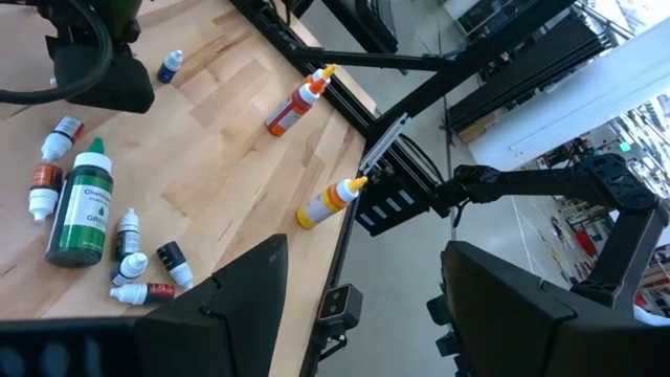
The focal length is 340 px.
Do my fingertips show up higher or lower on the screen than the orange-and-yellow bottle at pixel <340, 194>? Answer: Lower
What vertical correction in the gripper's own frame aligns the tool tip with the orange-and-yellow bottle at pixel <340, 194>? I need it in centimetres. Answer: Down: 9.5 centimetres
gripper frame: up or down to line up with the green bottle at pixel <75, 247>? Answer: Down
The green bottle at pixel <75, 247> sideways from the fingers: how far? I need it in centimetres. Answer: Left: 20.6 centimetres
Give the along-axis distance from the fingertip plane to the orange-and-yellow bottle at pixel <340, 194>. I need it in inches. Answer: 12.3 inches
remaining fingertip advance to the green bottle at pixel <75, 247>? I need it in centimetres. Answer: 12.4 centimetres
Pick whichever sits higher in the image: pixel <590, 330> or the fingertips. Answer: The fingertips
